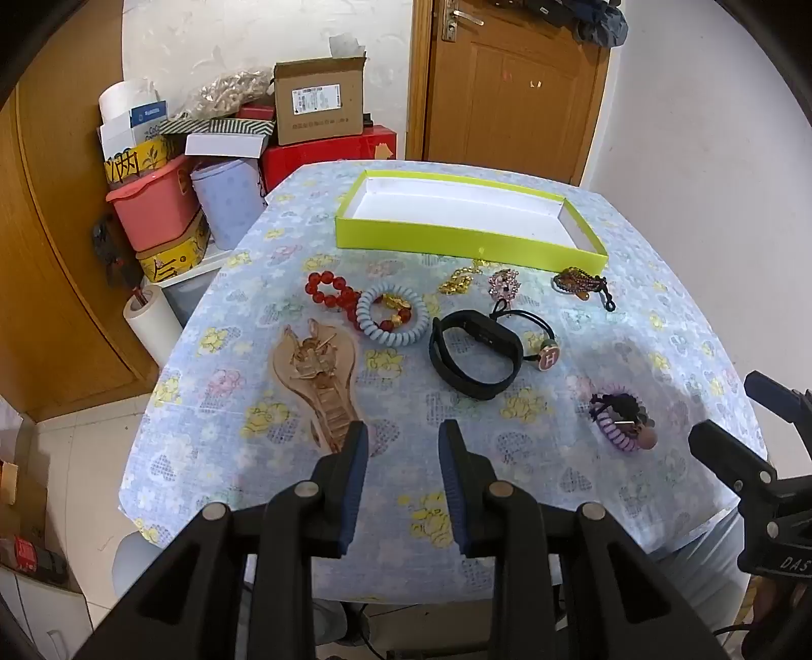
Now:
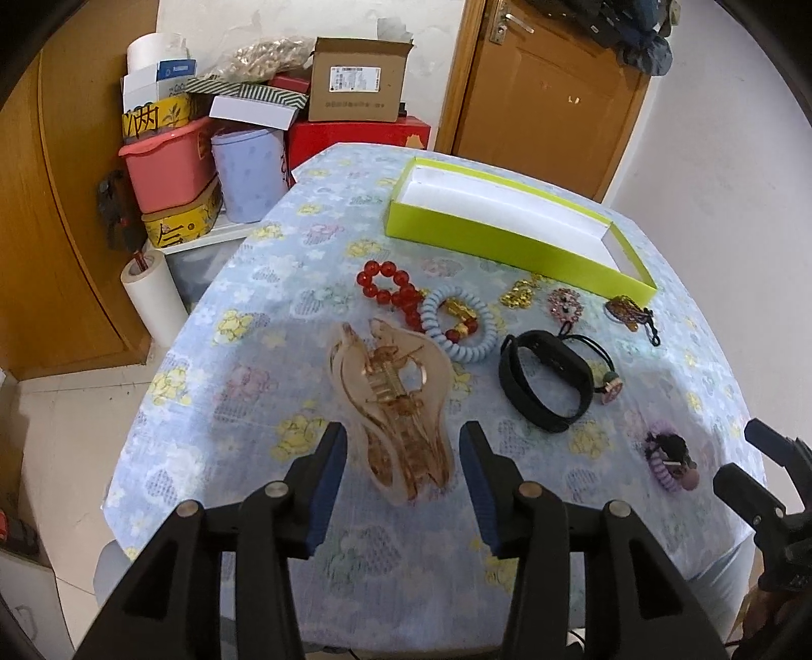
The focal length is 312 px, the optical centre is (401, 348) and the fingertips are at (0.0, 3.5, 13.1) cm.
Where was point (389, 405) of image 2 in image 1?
[310, 380]
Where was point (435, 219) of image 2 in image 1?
[376, 227]
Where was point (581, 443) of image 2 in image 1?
[515, 409]
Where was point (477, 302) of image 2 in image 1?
[410, 294]
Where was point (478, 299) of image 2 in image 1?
[411, 291]
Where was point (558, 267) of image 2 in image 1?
[502, 251]
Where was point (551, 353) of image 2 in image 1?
[479, 329]
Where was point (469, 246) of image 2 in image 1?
[412, 245]
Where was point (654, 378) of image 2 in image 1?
[608, 343]
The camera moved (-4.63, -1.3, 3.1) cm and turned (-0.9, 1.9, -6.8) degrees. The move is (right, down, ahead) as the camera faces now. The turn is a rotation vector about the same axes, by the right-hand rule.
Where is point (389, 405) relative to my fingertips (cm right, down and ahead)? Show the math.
Same point in image 1: (310, 380)
Lens distortion: small
Without the rotation = (310, 380) rotated by (0.9, -1.9, 6.8) degrees = (296, 364)
Parallax in x = 296 - 389 = -93 px
Pixels from centre = 296 - 401 = -105 px
Depth = (focal length * move right - pixels from centre * move ahead) / parallax = (312 * (-4.63) - (-105) * 3.1) / (-93) = (-1444.56 - (-325.5)) / (-93) = -1119.06 / (-93) = 12.0 cm
Right of the camera = (x - centre x) * depth / focal length = (389 - 401) * 12.0 / 312 = -0.5 cm
Down from the camera = (y - centre y) * depth / focal length = (405 - 348) * 12.0 / 312 = 2.2 cm
Offset = (right, down, depth) - fingertips = (-0.5, 2.2, 12.0) - (0.0, 3.5, 13.1) = (-0.5, -1.3, -1.1) cm
Between the fingers? maybe
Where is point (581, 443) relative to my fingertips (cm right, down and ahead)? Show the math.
Same point in image 1: (515, 409)
Lens distortion: too large to triangulate
Estimated depth ~ 15.5 cm
Right of the camera ~ 10.6 cm
Down from the camera ~ 5.6 cm
Offset = (right, down, depth) - fingertips = (10.6, 5.6, 15.5) - (0.0, 3.5, 13.1) = (10.6, 2.1, 2.4) cm
Between the fingers? no
